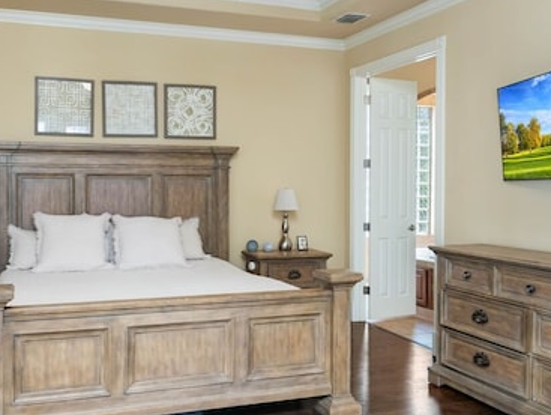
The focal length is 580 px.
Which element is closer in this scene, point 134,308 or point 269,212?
point 134,308

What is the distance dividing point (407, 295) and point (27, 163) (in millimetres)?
3881

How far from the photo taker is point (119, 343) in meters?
2.93

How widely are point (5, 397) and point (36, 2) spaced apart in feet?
10.1

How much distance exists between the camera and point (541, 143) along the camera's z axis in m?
3.53

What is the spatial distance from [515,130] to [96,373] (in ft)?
9.37

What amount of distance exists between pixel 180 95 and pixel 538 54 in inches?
113

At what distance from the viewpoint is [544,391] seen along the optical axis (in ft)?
10.6

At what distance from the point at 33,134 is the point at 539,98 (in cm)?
376

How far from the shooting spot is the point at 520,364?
3368 millimetres

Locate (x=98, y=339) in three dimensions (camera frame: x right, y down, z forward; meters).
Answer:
(-0.91, 0.67, 2.90)

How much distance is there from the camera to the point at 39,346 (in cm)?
278

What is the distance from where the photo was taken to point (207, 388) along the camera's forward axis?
3.15 m

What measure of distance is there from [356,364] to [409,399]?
0.71 meters

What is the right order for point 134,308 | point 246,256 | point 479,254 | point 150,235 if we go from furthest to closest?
1. point 246,256
2. point 150,235
3. point 479,254
4. point 134,308

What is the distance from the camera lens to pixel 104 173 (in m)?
4.82

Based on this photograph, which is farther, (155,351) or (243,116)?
(243,116)

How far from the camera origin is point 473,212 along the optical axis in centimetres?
430

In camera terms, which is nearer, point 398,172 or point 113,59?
point 113,59

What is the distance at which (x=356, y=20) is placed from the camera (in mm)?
5101

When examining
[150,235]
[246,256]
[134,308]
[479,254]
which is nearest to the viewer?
[134,308]

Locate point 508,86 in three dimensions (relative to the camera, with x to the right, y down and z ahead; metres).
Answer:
(1.44, -0.76, 3.77)

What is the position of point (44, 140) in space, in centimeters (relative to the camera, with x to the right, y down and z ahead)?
(-197, -57, 473)
